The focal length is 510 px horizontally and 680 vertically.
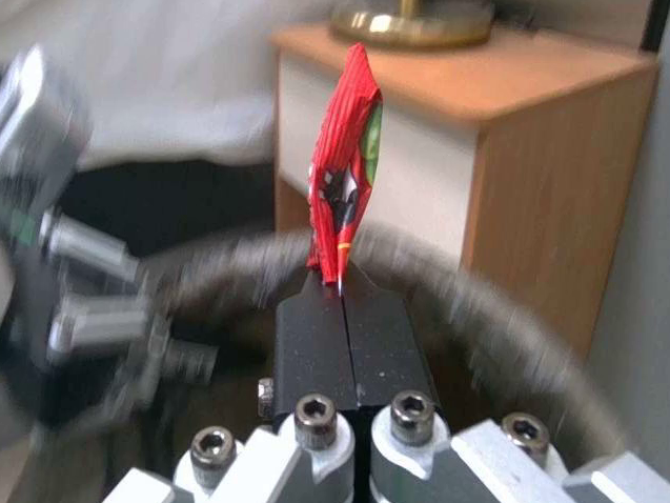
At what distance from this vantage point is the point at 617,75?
0.51 m

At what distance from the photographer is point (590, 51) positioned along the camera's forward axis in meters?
0.55

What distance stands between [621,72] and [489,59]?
0.389ft

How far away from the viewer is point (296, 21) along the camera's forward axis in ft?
2.10

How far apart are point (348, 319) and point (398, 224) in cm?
48.7

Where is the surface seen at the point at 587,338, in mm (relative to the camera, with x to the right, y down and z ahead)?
(345, 91, 734)

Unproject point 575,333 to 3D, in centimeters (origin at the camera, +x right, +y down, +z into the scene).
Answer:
(31.6, 8.2, 70.2)

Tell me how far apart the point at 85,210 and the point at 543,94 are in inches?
19.98

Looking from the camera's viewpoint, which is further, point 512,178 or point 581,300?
point 581,300

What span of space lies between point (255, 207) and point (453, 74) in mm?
351

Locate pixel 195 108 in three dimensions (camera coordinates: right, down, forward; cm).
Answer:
(-17.1, -12.9, 61.4)

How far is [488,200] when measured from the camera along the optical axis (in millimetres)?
496

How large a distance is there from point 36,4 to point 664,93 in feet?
2.07

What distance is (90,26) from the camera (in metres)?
0.53

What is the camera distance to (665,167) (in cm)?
56.6

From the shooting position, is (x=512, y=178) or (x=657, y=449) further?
(x=657, y=449)

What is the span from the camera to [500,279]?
1.825 ft

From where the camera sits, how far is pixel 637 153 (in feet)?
1.94

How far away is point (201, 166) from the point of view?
66.3 centimetres

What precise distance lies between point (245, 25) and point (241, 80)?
0.161 ft
